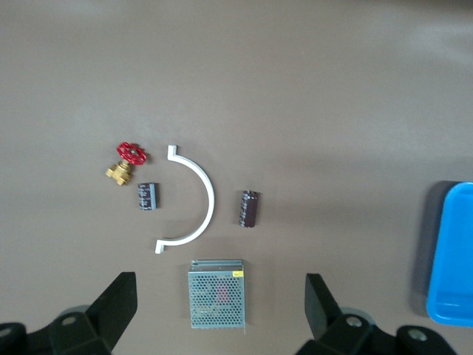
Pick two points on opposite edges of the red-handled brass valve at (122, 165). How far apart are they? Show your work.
Actual size ≈ 7.2 cm
Edges: (113, 178), (137, 145)
Size in pixels = sqrt((137 - 113)^2 + (178 - 145)^2) = 41 px
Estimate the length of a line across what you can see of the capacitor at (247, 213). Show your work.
Actual size ≈ 6.5 cm
Edges: (246, 227), (251, 190)
Size in pixels = sqrt((251 - 246)^2 + (227 - 190)^2) = 37 px
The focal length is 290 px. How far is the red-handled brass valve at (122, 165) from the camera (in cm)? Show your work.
Distance = focal length * actual size / size in pixels = 290 * 7.2 / 41 = 50.9 cm
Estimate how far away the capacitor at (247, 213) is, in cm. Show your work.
Distance = focal length * actual size / size in pixels = 290 * 6.5 / 37 = 50.9 cm
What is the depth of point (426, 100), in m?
0.50
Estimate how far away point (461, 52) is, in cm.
49.1
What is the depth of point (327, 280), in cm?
54.5
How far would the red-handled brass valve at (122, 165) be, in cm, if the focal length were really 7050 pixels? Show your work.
Distance = focal length * actual size / size in pixels = 7050 * 7.2 / 41 = 1238.0 cm
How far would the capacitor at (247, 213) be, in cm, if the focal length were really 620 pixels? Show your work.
Distance = focal length * actual size / size in pixels = 620 * 6.5 / 37 = 108.9 cm
